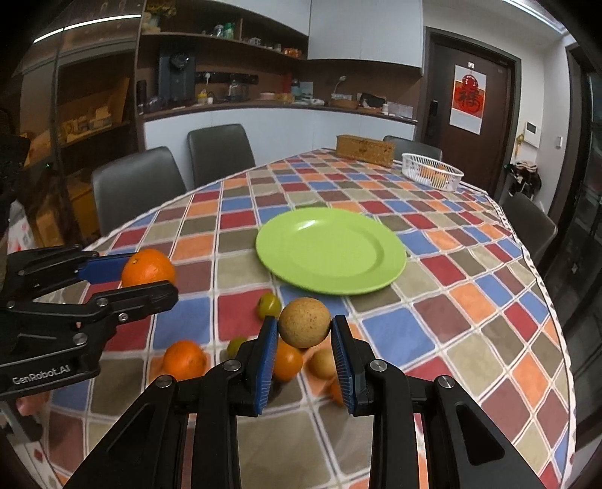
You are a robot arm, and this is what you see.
[INFO] the surface at (177, 344) distance from lens (cm): 17.2
[INFO] range to the surface at (473, 347) (cm): 20.9
[INFO] the plate at (331, 250) depth estimate (cm): 34.5
[INFO] the surface at (489, 265)-the round brown fruit at (304, 322) closer to camera: round brown fruit at (304, 322)
[INFO] the surface at (281, 294) camera range (cm): 27.4
[INFO] the surface at (186, 168) z-depth (cm): 98.2
[INFO] more remote of the surface at (285, 90) and the surface at (261, 419): surface at (285, 90)
[INFO] distance between the plate at (331, 250) and the round brown fruit at (304, 322) (cm): 23.8
